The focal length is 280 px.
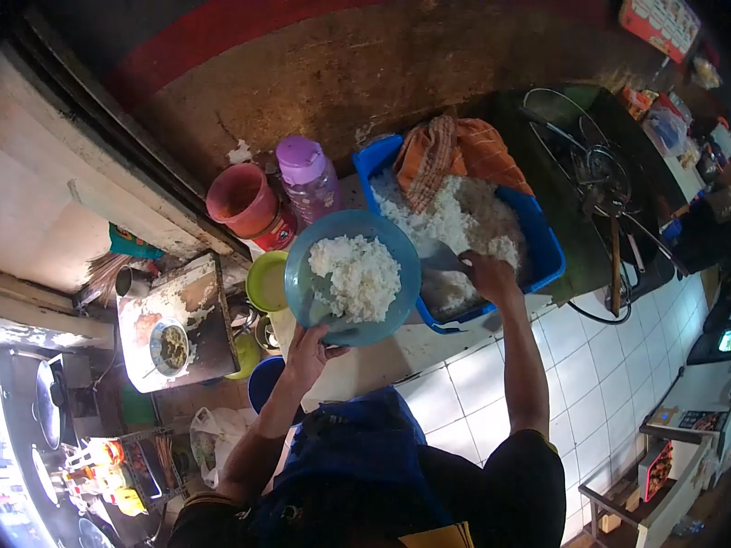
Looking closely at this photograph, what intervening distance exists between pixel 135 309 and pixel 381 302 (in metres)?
0.889

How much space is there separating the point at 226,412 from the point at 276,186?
1281 millimetres

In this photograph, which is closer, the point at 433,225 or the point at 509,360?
the point at 509,360

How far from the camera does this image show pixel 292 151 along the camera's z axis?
45.5 cm

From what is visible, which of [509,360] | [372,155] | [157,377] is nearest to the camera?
[509,360]

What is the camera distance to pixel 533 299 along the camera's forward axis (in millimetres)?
1341

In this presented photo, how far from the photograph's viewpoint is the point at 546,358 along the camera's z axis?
1.258m

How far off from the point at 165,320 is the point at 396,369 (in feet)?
2.194

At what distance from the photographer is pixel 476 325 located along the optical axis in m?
0.606

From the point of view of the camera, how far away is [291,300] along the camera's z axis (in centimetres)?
44.9

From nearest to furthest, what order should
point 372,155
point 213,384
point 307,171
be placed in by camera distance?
point 307,171
point 372,155
point 213,384

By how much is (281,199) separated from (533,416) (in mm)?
670

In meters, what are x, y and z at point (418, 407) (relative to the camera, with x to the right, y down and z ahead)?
(0.260, 0.642, 1.232)

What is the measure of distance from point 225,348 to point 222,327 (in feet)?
0.185

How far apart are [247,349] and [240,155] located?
1.031 metres

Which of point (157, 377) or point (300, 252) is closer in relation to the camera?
point (300, 252)

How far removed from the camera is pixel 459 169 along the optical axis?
618 mm

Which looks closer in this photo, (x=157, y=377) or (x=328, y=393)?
(x=328, y=393)

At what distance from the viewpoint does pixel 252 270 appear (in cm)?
64.3

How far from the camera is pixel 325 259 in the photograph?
444 mm

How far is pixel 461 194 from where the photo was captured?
0.684m

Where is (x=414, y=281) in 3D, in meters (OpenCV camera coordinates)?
(0.078, 0.012, 0.449)

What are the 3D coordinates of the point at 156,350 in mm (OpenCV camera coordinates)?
(-624, 223, 643)
